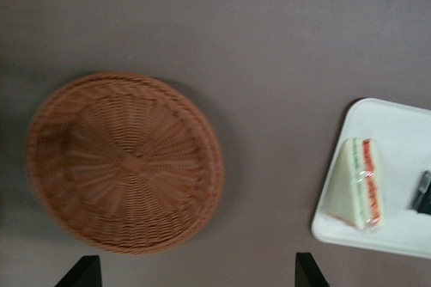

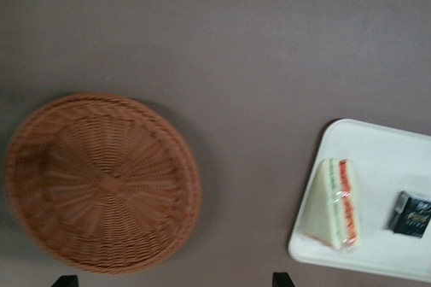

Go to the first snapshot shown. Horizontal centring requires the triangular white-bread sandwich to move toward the left.
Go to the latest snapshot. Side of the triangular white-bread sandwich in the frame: right.
